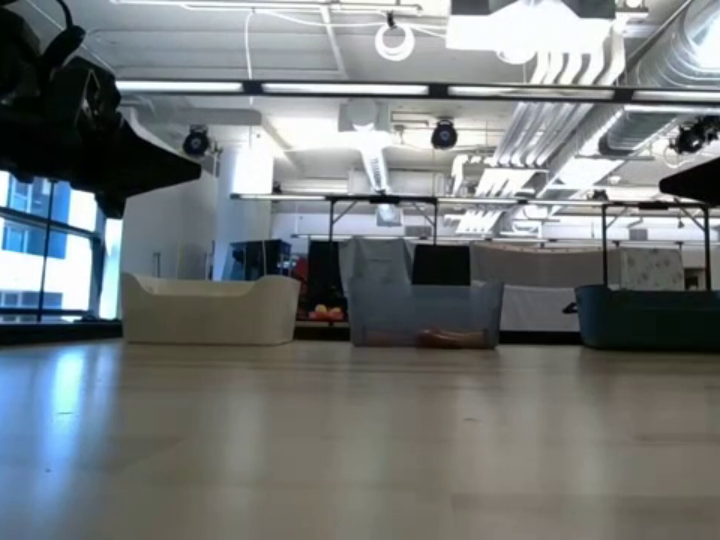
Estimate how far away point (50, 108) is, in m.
0.35
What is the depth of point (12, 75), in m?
0.42
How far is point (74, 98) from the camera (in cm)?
35.4
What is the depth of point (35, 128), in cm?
39.9
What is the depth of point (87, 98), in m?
0.36
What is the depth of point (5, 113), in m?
0.40
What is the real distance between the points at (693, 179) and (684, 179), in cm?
0.7
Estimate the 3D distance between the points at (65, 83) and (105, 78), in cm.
9.9
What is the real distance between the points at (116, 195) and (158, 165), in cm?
5.2
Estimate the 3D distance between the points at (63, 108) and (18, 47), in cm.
14.0
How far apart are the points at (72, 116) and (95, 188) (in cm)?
11.5
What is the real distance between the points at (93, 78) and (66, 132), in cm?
4.9
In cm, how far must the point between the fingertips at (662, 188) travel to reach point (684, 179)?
2.1
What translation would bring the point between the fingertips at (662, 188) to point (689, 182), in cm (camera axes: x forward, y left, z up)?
-1.7, -1.6, 0.3
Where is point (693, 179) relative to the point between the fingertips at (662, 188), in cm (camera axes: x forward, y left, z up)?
-1.9, -1.9, 0.5
